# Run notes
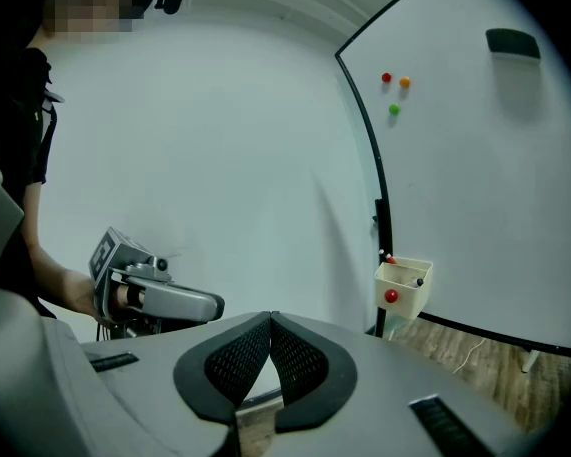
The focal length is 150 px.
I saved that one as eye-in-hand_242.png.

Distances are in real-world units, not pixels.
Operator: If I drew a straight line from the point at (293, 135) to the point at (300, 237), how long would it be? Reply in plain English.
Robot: roughly 57.4 centimeters
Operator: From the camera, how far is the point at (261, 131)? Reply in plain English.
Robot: I'd say 70.0 centimeters.
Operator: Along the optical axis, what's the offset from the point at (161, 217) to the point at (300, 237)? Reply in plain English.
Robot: Close to 28.2 centimeters.
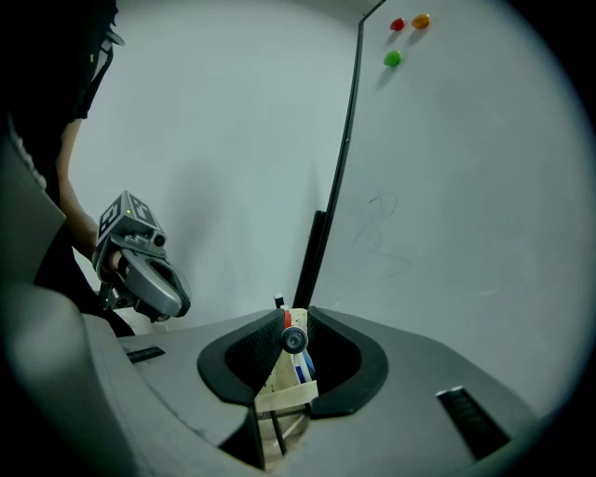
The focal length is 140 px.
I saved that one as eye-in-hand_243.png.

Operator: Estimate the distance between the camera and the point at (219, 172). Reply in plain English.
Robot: 51.2 centimeters from the camera.
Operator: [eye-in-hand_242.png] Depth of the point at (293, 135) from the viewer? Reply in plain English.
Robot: Looks like 78.5 centimeters.
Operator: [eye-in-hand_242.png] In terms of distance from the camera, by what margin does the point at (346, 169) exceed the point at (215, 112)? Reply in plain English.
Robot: About 37.1 centimeters.
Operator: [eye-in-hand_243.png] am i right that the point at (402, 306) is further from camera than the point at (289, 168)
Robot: no
